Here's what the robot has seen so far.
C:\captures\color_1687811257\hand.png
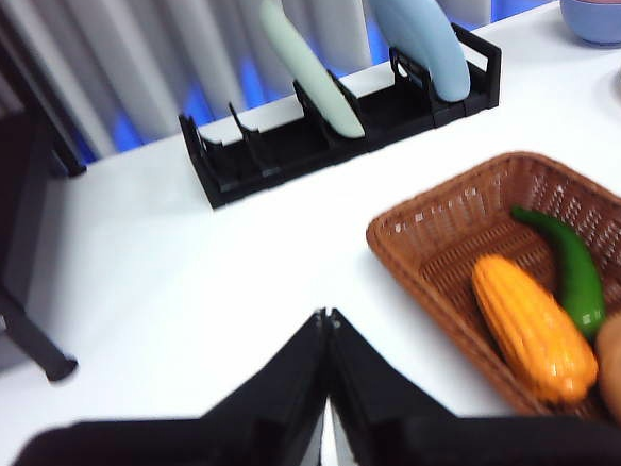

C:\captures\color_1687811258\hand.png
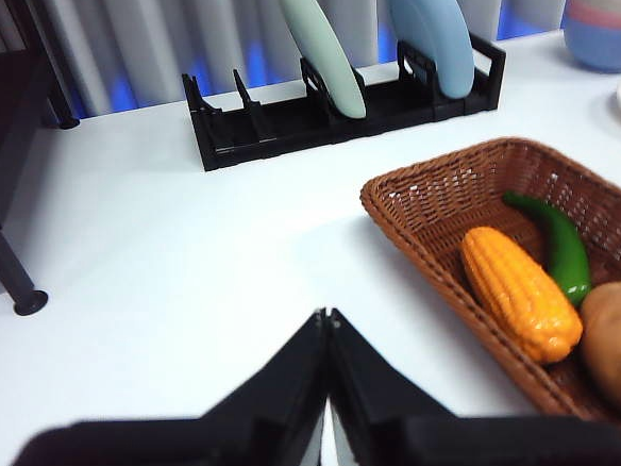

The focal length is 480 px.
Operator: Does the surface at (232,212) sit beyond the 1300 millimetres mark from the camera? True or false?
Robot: false
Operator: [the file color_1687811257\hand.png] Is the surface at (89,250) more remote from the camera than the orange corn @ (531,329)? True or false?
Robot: true
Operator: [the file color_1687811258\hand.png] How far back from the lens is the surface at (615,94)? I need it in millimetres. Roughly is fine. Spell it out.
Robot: six hundred thirty-three millimetres
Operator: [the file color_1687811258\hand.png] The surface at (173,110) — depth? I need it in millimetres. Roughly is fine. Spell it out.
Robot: seven hundred forty-one millimetres
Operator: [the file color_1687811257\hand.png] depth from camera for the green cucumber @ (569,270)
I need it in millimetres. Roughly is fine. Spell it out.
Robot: three hundred eighty-three millimetres
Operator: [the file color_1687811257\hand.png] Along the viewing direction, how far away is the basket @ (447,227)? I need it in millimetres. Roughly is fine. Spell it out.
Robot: four hundred sixty-three millimetres
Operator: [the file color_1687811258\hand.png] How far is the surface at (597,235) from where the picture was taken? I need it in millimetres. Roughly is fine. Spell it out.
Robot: four hundred eight millimetres
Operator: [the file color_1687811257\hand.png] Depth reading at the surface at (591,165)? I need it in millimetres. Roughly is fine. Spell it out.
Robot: five hundred thirty-two millimetres
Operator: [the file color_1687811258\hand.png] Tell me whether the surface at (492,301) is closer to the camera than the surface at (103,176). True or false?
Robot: true
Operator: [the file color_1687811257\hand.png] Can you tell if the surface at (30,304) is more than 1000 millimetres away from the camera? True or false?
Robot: false
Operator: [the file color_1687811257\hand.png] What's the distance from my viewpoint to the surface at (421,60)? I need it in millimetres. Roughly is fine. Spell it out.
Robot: five hundred ninety-five millimetres
